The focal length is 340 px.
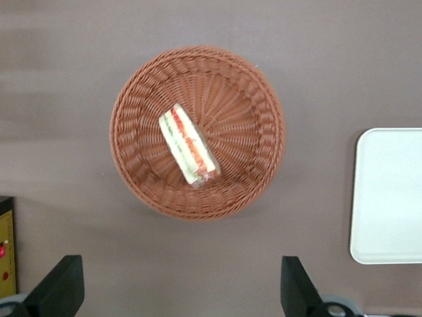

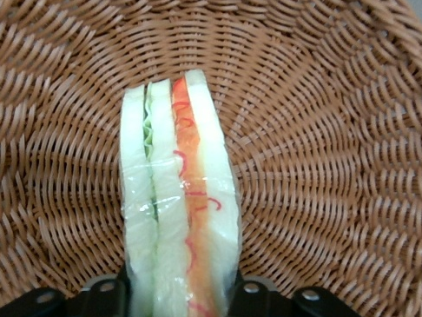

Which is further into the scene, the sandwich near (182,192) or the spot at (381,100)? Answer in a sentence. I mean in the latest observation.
Between the sandwich near (182,192) and the spot at (381,100), the object deeper in the scene is the spot at (381,100).
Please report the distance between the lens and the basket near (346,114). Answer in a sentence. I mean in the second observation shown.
The photo places the basket near (346,114) at a depth of 8.7 inches.
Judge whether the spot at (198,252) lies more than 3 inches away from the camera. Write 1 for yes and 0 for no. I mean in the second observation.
1
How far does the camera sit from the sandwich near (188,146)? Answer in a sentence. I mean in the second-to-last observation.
The distance from the camera to the sandwich near (188,146) comes out to 20.6 inches.
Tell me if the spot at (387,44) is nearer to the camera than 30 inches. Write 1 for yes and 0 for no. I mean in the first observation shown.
1
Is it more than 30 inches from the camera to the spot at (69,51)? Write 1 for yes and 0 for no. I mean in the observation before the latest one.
0
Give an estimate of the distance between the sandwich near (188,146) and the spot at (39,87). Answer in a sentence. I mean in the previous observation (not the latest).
From the sandwich near (188,146) to the spot at (39,87) it is 12.0 inches.
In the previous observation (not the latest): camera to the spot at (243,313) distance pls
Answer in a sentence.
The spot at (243,313) appears at a camera distance of 26.9 inches.
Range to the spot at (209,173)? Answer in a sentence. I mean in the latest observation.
The photo places the spot at (209,173) at a depth of 5.8 inches.
